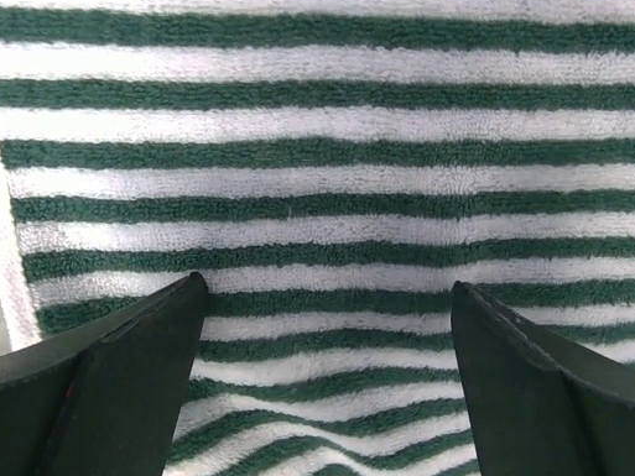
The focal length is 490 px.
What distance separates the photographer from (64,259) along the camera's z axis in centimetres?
14.4

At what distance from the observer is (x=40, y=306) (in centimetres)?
15.0

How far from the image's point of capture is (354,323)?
0.157m

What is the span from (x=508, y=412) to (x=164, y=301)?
8.4 cm

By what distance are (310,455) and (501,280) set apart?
0.093m

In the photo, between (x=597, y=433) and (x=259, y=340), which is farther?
(x=259, y=340)

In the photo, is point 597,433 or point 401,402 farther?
point 401,402

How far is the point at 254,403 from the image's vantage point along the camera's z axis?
0.168m

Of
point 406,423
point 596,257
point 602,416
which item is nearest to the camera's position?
point 602,416

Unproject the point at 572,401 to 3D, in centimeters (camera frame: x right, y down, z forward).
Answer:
(3.7, 2.4, 6.9)

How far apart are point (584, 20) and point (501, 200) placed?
0.053 metres

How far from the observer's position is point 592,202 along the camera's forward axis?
0.145 metres

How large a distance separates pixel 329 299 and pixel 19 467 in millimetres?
95

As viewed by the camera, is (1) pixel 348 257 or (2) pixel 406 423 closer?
(1) pixel 348 257

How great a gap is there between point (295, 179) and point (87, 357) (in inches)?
2.81

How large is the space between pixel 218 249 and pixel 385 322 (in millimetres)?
58

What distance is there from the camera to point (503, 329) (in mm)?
101

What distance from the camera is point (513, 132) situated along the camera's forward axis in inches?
5.33

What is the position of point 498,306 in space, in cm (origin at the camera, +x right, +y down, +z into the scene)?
(4.5, 1.7, 11.8)

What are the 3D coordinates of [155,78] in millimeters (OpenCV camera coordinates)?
(-42, -41, 126)

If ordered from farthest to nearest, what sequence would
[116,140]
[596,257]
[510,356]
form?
[596,257]
[116,140]
[510,356]

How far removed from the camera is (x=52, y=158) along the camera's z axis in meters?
0.133

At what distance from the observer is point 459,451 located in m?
0.180
